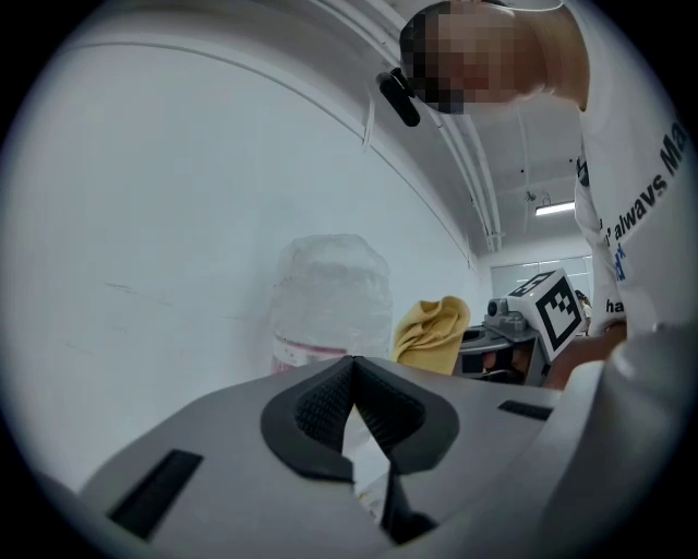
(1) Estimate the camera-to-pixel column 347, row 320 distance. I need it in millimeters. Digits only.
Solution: 249
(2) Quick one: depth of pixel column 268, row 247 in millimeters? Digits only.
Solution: 414
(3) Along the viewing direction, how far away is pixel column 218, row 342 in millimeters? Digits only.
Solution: 305
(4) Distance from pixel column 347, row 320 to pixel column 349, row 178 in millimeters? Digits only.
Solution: 639
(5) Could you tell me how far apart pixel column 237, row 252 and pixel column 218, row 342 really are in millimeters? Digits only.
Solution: 218
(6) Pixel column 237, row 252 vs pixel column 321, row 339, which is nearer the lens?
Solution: pixel column 321, row 339
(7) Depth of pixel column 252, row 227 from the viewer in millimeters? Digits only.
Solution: 387
